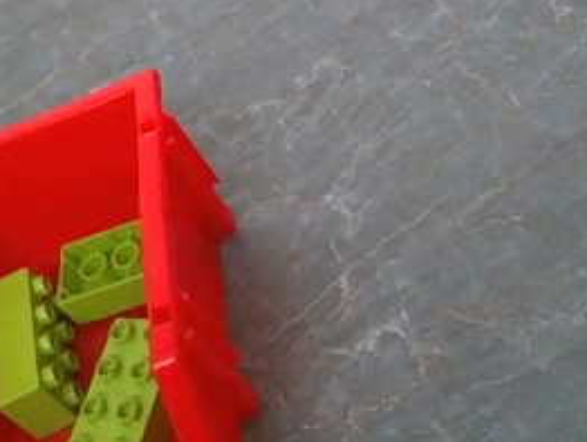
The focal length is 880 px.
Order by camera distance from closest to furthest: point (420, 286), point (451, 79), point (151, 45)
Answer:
point (420, 286)
point (451, 79)
point (151, 45)

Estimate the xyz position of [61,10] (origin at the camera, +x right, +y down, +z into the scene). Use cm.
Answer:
(-15.2, -13.8, 56.8)

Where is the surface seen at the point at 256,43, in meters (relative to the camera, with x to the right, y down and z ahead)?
(-0.020, -0.097, 0.474)

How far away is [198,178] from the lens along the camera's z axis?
14.38 inches

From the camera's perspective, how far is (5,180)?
0.388 meters

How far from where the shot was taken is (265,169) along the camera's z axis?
0.419 m

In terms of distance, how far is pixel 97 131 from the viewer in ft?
1.226

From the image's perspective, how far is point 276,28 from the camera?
1.561 ft

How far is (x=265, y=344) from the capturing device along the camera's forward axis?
365 mm

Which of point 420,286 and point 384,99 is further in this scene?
point 384,99

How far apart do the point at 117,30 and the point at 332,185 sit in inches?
8.21

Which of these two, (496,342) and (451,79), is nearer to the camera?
(496,342)

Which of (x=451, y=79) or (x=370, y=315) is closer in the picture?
(x=370, y=315)

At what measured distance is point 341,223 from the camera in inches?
15.15

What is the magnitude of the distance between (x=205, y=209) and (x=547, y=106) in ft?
0.511

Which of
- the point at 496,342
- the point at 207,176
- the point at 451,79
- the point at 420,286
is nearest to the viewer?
the point at 496,342

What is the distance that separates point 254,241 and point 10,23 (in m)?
0.290

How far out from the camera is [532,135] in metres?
0.371

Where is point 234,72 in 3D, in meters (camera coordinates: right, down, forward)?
(-0.032, -0.080, 0.468)

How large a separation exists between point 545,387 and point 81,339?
0.199 m

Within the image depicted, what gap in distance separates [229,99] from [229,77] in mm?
16

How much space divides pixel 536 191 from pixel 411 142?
0.065m

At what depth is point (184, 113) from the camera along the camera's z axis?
0.465 meters
